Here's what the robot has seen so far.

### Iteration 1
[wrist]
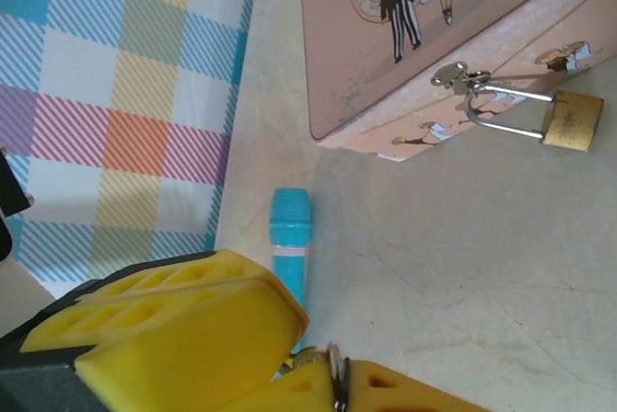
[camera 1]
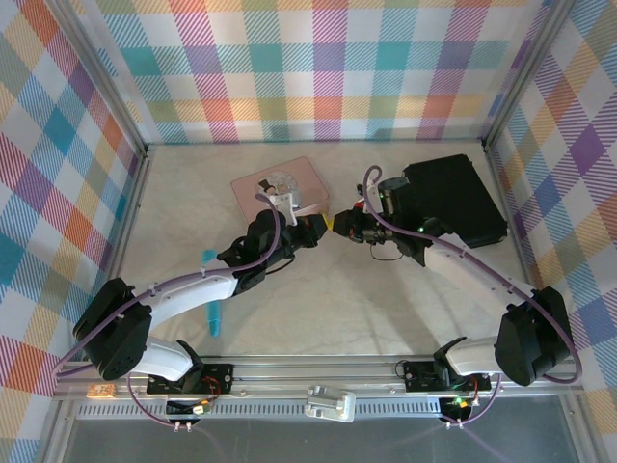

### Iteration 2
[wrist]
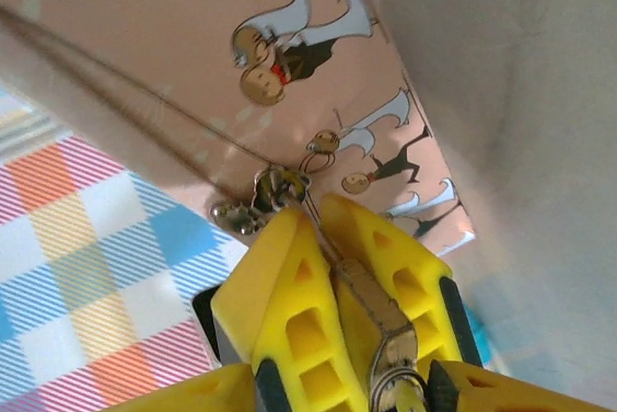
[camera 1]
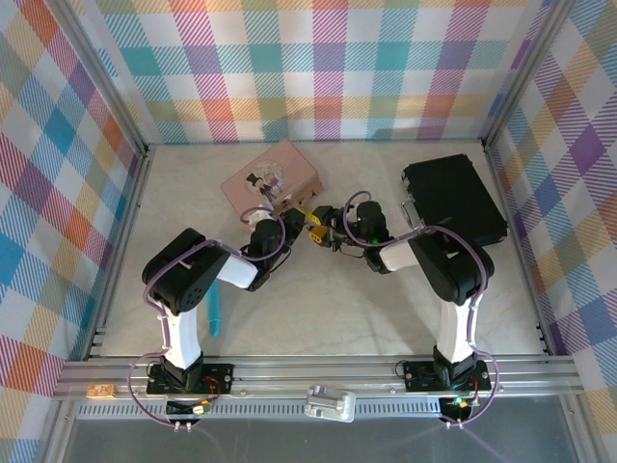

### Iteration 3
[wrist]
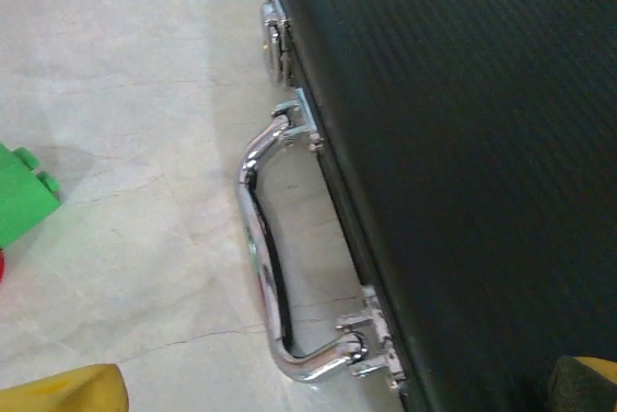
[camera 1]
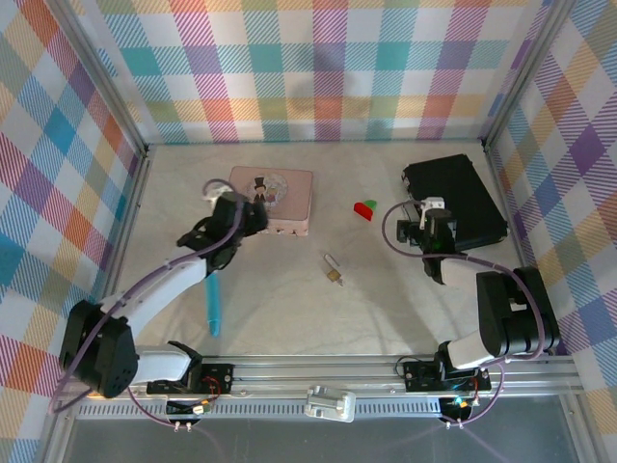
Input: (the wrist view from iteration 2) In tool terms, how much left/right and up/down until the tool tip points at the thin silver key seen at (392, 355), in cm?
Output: 1.2 cm to the right, 0.4 cm up
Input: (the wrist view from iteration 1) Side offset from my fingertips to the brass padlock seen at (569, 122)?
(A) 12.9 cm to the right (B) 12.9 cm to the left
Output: A
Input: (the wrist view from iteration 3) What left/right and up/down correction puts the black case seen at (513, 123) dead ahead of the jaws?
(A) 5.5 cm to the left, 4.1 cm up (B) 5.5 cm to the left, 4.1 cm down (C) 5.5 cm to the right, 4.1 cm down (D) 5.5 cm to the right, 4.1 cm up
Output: D
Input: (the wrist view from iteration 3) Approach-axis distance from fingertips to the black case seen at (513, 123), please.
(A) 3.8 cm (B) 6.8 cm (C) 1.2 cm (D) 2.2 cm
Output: B
